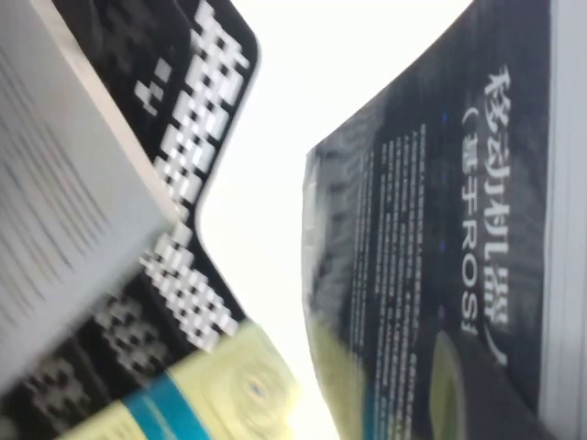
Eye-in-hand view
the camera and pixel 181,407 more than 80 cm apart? No.
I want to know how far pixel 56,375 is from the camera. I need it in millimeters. 450 mm.
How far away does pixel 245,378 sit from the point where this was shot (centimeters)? 46 cm.
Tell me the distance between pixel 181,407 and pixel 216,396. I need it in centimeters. 3 cm.
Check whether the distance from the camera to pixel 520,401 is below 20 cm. Yes.
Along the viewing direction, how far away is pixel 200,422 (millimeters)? 410 mm.
